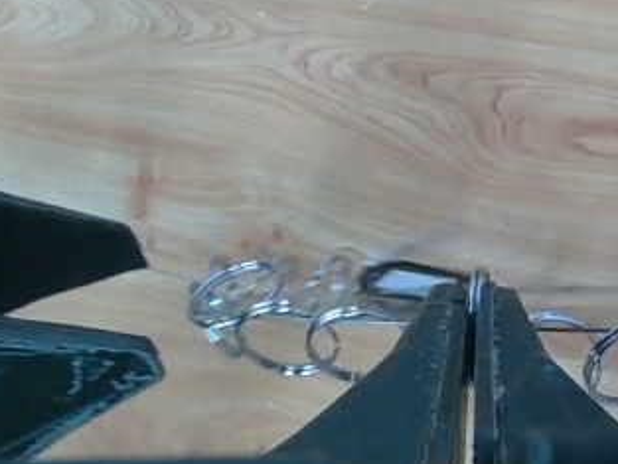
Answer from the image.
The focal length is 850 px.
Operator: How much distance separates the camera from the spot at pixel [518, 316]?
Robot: 12.0 centimeters
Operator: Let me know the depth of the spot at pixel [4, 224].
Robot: 27.7 centimeters
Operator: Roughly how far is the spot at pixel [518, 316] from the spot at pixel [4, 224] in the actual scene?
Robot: 19.8 centimeters
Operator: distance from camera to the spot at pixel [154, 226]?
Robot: 48.3 centimeters
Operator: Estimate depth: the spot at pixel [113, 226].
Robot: 28.8 centimeters
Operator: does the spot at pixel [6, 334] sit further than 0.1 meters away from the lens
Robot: Yes
